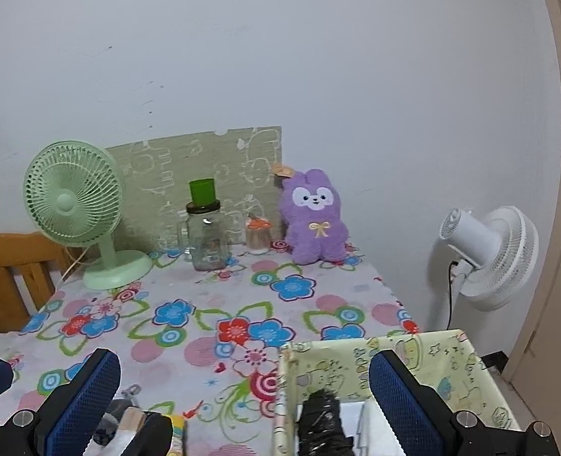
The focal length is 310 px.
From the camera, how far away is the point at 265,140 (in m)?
0.72

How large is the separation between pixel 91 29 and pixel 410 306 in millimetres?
1221

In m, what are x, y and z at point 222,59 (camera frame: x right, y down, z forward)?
(-0.121, -0.397, 0.641)

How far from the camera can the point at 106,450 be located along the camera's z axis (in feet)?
0.66

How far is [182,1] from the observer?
57.3 centimetres

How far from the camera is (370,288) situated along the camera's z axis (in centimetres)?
55.6

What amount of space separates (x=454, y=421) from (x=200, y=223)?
1.958ft

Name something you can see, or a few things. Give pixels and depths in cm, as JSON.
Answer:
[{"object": "folded white cloth", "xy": [377, 439], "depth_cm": 23.5}]

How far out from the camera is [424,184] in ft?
2.63

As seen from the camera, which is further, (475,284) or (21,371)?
(475,284)

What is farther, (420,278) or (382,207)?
(420,278)

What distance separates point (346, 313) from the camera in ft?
1.59

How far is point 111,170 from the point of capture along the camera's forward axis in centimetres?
49.7

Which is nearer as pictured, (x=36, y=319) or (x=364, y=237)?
(x=36, y=319)

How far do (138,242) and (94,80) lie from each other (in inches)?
17.55

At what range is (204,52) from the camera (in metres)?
0.63

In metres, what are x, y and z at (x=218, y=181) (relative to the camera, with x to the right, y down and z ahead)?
(-0.147, -0.114, 0.737)

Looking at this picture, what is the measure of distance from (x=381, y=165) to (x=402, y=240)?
22.6cm
